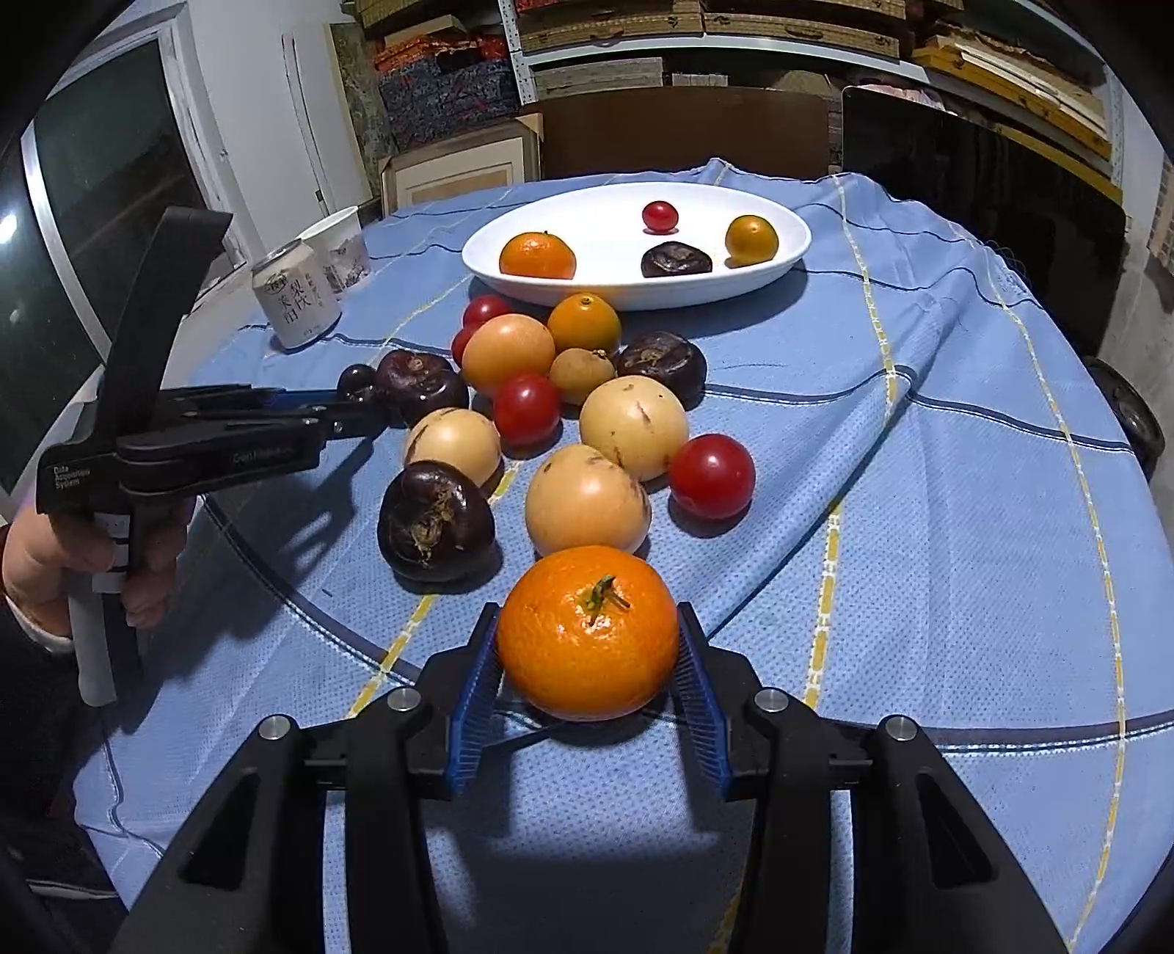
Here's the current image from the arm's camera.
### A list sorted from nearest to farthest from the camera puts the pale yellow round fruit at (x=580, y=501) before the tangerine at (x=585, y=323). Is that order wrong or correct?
correct

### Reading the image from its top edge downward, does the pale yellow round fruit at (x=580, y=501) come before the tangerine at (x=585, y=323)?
no

